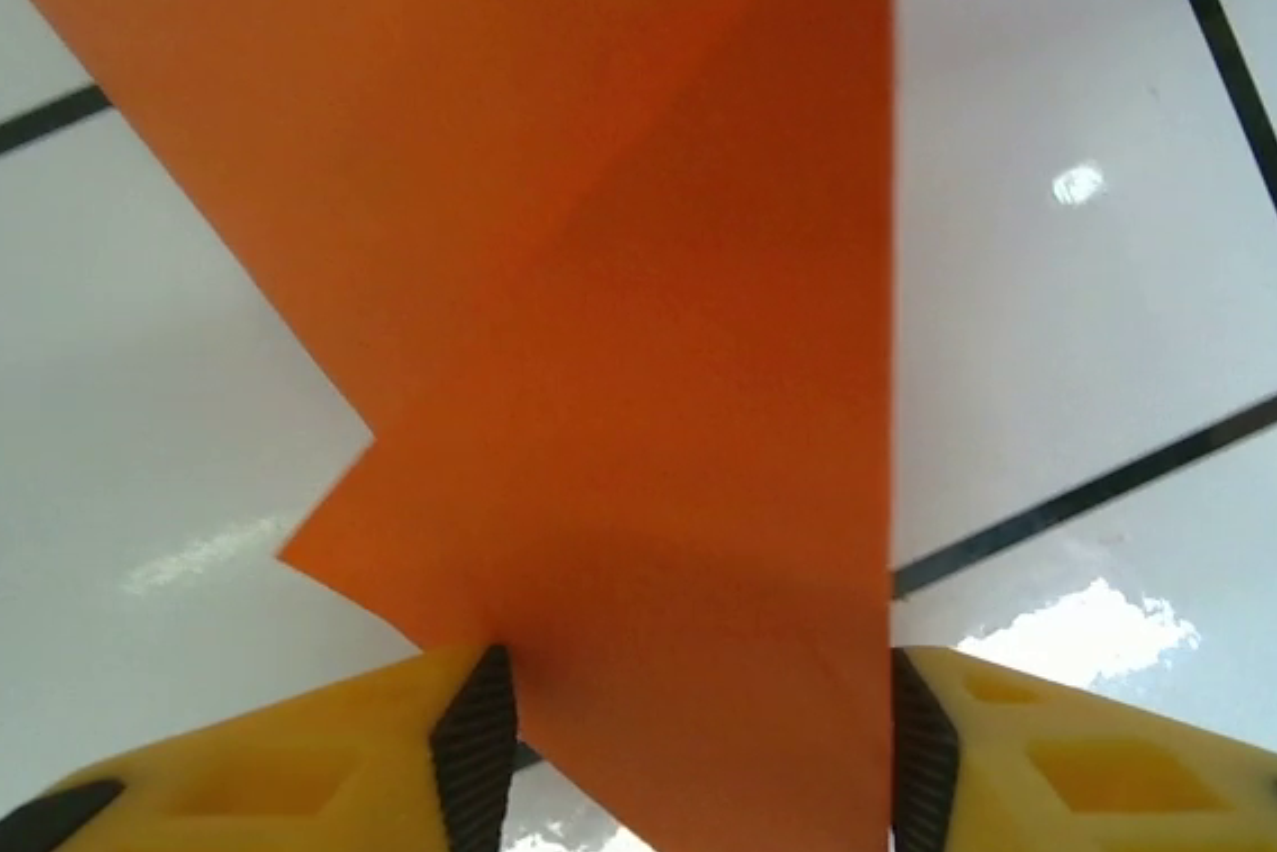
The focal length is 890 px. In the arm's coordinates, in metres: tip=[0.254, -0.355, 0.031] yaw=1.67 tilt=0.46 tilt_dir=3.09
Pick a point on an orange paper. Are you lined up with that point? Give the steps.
Orange paper: pixel (520, 97)
Spot straight below the gripper: (688, 648)
Gap right in the picture ~ -0.020 m
Gap up in the picture ~ 0.067 m
Picture right, in the arm's axes = (cos(yaw), sin(yaw)) = (cos(1.67), sin(1.67)) = (-0.099, 0.995)
Picture up, in the arm's axes = (-sin(yaw), cos(yaw)) = (-0.995, -0.099)
Move = gap right * picture right + gap up * picture up = -0.020 * (-0.099, 0.995) + 0.067 * (-0.995, -0.099) = (-0.065, -0.027) m
Goal = tip + move = (0.254, -0.355) + (-0.065, -0.027) = (0.189, -0.382) m
Distance to move = sqrt((-0.065)**2 + (-0.027)**2) = 0.070 m
Lined up (within 0.02 m)? 0.070 >= 0.02, so no
